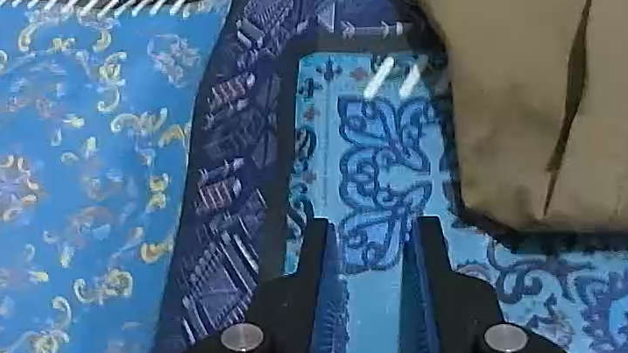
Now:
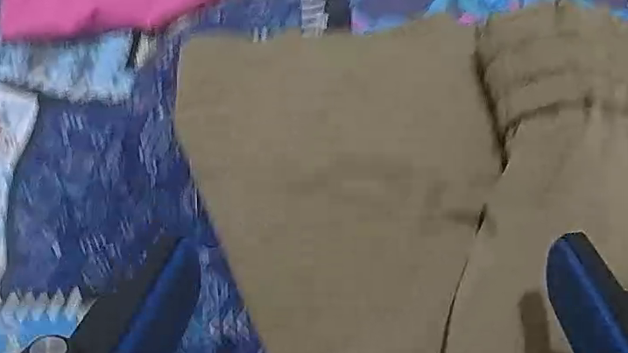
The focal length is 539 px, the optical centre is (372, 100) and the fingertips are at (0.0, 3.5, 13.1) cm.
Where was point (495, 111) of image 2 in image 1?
out of view
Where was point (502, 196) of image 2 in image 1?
out of view
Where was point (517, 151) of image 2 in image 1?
out of view
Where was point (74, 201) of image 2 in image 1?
out of view
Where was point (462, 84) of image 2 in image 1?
out of view
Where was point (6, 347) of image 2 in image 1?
[96, 39]
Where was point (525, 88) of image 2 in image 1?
out of view
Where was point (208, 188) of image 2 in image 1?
out of view
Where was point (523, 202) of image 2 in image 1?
out of view
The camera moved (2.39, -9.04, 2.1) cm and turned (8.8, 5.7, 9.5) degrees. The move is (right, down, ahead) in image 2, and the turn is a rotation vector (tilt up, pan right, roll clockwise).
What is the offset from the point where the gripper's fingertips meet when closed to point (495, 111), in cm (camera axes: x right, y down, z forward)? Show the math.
In image 1: out of view, so can't triangulate
Estimated depth ≈ 19.5 cm
Right of the camera = (x - centre x) · depth / focal length = (495 - 372) · 19.5 / 539 = 4.4 cm
Down from the camera = (y - centre y) · depth / focal length = (111 - 100) · 19.5 / 539 = 0.4 cm
Offset = (right, down, depth) - fingertips = (4.4, 0.4, 19.5) - (0.0, 3.5, 13.1) = (4.4, -3.1, 6.4) cm
Between the fingers? no
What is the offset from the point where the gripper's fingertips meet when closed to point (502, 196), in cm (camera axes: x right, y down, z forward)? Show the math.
In image 1: out of view, so can't triangulate
Estimated depth ≈ 16.6 cm
Right of the camera ≈ 4.1 cm
Down from the camera ≈ 3.1 cm
Offset = (right, down, depth) - fingertips = (4.1, 3.1, 16.6) - (0.0, 3.5, 13.1) = (4.1, -0.4, 3.5) cm
Between the fingers? no
